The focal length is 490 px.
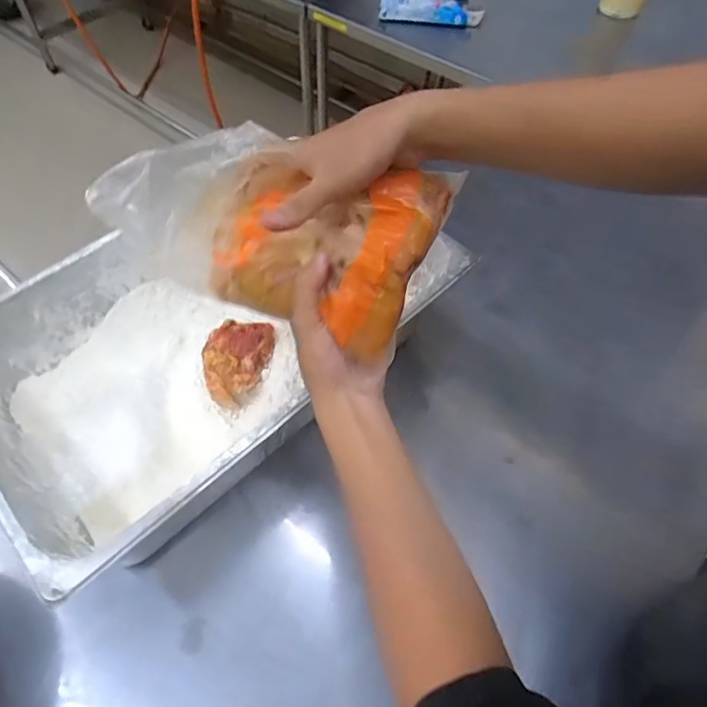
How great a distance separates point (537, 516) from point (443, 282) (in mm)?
363

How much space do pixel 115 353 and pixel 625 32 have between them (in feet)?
4.697

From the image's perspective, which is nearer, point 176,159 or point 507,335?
point 176,159

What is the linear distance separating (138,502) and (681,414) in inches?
27.75

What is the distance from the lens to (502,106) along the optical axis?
313 mm

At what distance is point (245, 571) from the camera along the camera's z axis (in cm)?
53.3

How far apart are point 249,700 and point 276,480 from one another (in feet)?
0.690

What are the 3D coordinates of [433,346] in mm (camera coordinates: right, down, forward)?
(114, -11, 725)

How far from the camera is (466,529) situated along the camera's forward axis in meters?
0.686

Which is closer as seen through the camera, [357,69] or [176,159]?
[176,159]

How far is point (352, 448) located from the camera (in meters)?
0.370

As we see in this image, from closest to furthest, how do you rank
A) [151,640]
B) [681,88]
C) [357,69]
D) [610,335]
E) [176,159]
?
[681,88] → [176,159] → [151,640] → [610,335] → [357,69]

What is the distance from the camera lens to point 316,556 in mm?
544

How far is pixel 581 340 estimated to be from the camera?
0.722 meters

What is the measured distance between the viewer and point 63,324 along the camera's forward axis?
1.901ft

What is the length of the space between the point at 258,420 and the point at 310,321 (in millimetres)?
219

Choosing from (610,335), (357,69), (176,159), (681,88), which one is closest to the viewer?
(681,88)

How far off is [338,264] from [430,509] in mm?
190

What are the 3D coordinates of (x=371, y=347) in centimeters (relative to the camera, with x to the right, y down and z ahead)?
(1.3, -0.5, 36.2)

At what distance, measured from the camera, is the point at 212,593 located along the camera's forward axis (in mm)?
517

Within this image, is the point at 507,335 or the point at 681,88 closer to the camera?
the point at 681,88

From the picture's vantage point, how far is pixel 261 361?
58.0 centimetres

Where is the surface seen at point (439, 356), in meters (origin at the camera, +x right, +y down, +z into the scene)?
(0.123, 0.004, 0.727)
